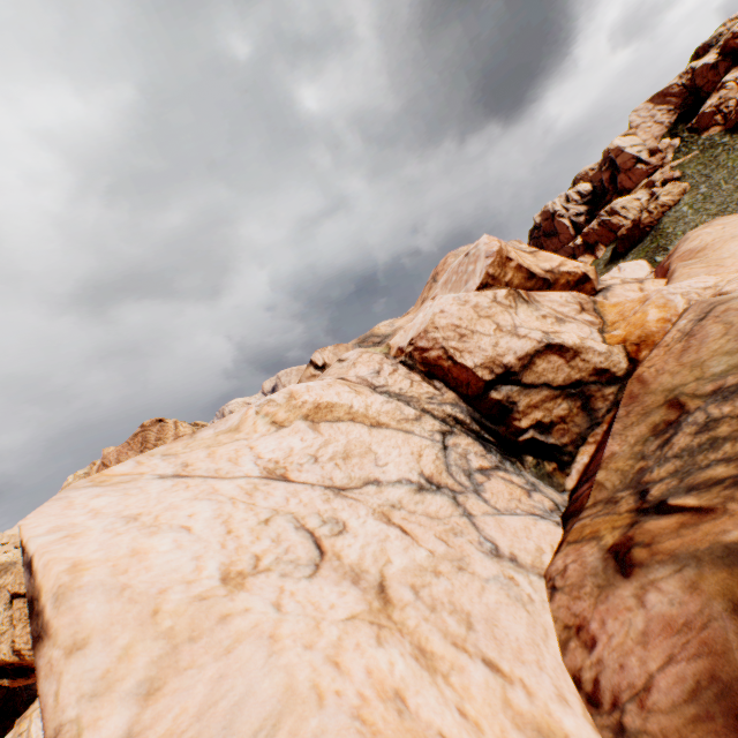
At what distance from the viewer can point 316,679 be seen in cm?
453

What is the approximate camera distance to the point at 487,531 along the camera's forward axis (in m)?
9.52

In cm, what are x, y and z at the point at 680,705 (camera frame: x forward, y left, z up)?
(438, -370, -399)

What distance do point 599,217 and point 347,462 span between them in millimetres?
75570

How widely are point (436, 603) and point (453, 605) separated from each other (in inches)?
13.3

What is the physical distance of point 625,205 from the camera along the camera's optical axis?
63.2m

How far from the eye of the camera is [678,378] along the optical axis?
9.43 m

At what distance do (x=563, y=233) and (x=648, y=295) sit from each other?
73.7 metres

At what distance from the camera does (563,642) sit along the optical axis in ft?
21.5

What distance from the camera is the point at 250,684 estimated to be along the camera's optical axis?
445 centimetres

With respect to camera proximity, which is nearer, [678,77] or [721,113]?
[721,113]

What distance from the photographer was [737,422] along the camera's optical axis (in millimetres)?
7246

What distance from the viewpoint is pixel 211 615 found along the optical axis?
208 inches

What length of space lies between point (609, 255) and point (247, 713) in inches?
2977

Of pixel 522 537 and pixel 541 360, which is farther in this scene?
pixel 541 360

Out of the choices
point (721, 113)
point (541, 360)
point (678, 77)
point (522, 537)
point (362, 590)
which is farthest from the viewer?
point (678, 77)

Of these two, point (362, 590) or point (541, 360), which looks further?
point (541, 360)

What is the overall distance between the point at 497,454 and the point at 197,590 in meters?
11.2

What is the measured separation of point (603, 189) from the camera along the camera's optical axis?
74.7 m

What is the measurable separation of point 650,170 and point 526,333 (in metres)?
73.6

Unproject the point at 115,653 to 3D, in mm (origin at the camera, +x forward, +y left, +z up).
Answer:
(4688, 3215, -3611)

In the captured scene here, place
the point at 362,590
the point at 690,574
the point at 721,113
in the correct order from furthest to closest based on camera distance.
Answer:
the point at 721,113 → the point at 362,590 → the point at 690,574

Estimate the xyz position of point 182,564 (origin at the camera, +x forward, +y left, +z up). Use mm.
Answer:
(6133, 3095, -3248)
